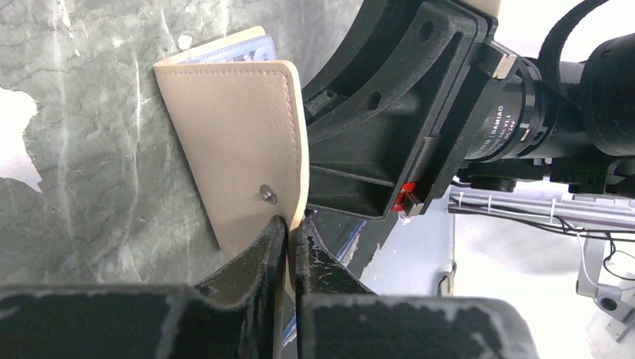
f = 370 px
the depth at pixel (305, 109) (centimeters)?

17.7cm

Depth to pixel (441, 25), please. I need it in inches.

5.2in

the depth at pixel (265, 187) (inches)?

5.4in

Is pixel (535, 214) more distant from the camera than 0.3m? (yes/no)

Yes

